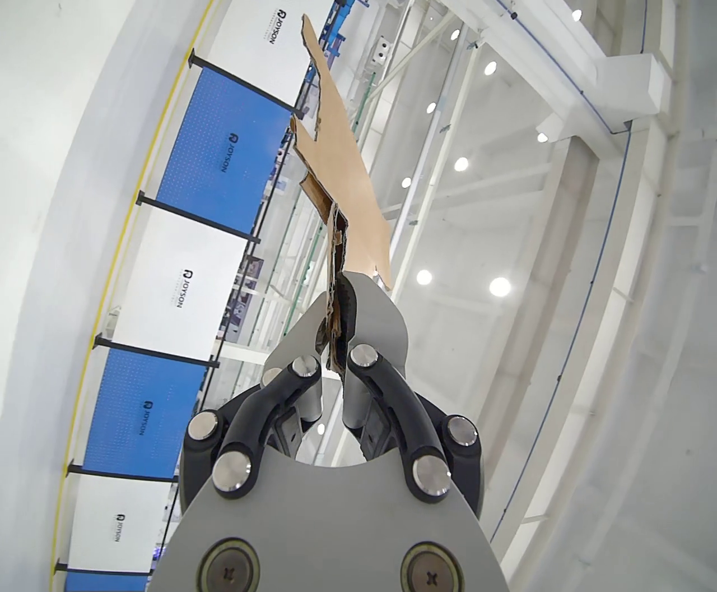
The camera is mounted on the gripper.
Estimate how far from the lens point (128, 490) is. approx. 8.8 feet
Please give distance of point (128, 490) from point (121, 319). approx. 5.8 feet
What is the distance between the camera and point (121, 319)? approx. 8.6 feet
